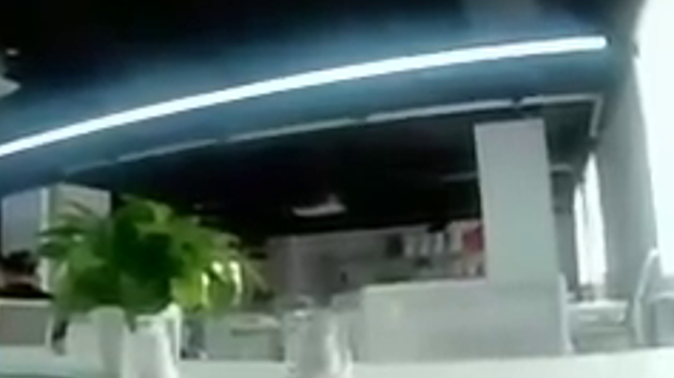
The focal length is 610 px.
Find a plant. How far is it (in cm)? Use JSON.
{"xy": [140, 260], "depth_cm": 93.9}
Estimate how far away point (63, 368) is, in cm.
123.4
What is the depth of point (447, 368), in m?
1.04
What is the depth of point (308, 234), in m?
5.22
